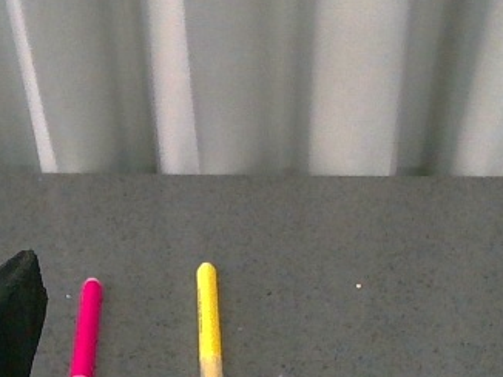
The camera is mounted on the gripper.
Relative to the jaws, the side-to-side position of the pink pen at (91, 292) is 4.8 inches left.
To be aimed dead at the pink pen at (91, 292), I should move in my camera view down.
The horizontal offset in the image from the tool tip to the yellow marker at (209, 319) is 1.1 inches left.
